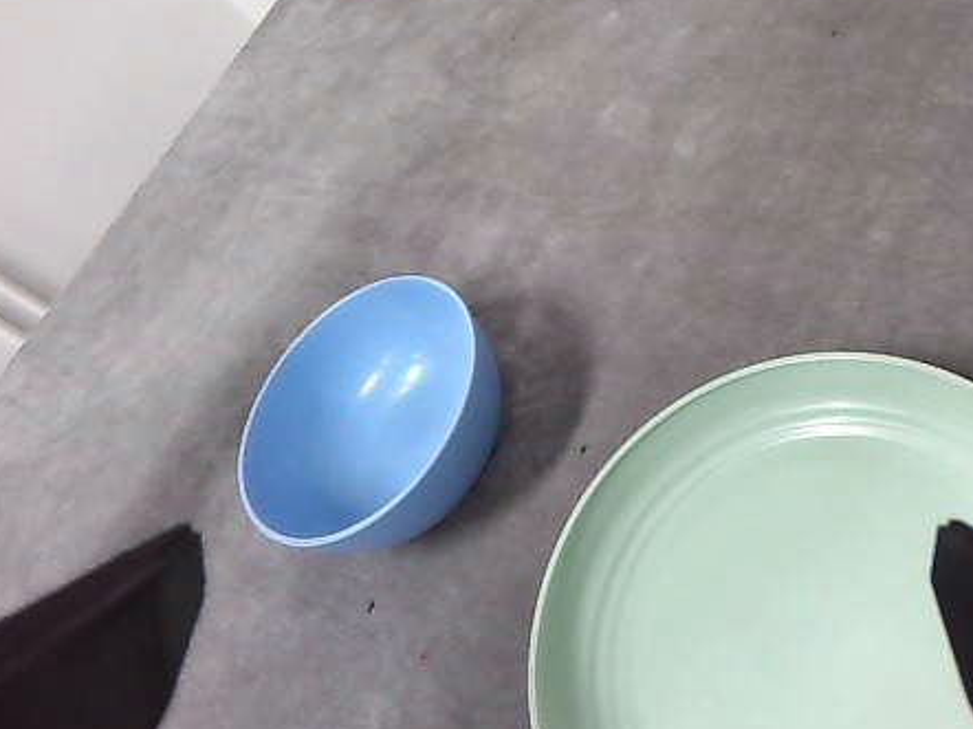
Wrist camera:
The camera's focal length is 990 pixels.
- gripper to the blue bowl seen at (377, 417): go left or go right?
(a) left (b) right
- (a)
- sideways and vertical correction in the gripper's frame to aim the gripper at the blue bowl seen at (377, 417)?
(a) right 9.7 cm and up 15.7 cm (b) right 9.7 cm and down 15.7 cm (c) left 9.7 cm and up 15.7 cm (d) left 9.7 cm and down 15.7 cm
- (d)
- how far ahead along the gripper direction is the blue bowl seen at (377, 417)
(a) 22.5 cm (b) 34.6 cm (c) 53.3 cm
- (b)
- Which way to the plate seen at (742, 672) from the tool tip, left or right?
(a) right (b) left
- (a)
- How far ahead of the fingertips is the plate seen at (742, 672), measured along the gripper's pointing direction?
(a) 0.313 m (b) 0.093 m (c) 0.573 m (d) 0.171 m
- (d)
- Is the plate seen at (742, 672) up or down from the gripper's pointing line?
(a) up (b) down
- (b)
